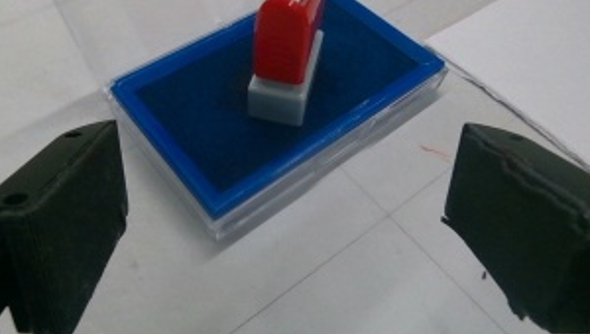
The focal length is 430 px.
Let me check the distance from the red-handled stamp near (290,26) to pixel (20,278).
About 0.115 m
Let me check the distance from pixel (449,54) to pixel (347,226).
About 0.117 m
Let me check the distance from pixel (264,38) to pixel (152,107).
About 0.060 m
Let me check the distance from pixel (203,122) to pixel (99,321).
About 0.087 m
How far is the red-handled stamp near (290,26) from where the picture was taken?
About 0.148 m
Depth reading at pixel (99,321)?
About 0.141 m
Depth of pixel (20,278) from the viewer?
About 0.065 m
